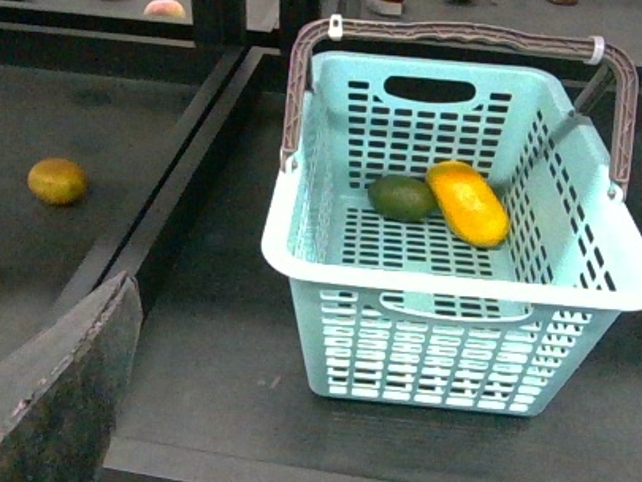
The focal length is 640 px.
the yellow fruit at column 473, row 210 width, estimated (centimeters): 6
true distance the yellow fruit at column 473, row 210 to the handle at column 592, row 51 (centimeters): 27
the yellow fruit at column 473, row 210 longest dimension (centimeters): 12
sensor-to-handle at column 592, row 51 distance (centimeters): 51
the yellow fruit at column 473, row 210 depth value (centimeters): 73
